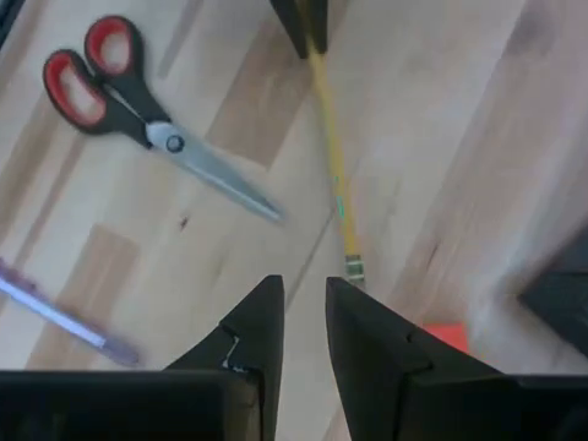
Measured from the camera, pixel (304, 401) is 0.204m away.
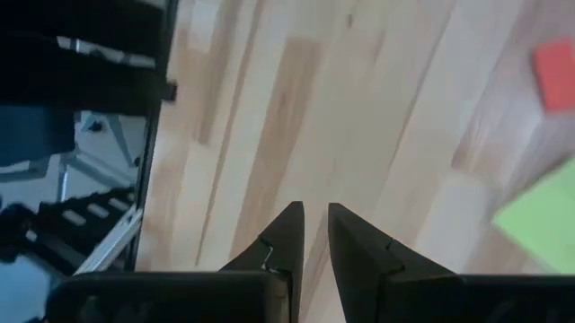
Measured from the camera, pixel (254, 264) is 0.061m away.
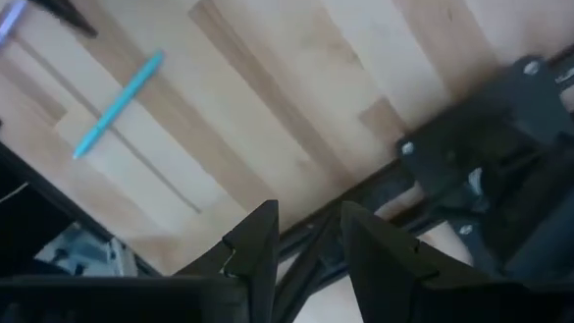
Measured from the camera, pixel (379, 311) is 0.077m away.
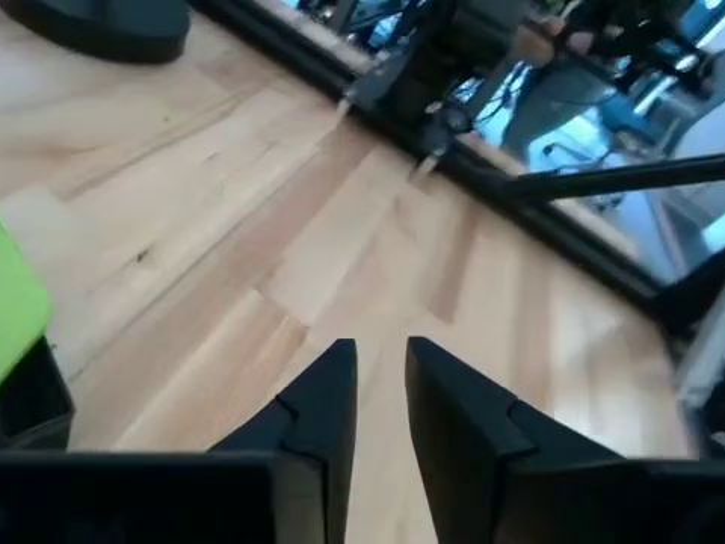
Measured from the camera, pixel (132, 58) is 0.386m away.
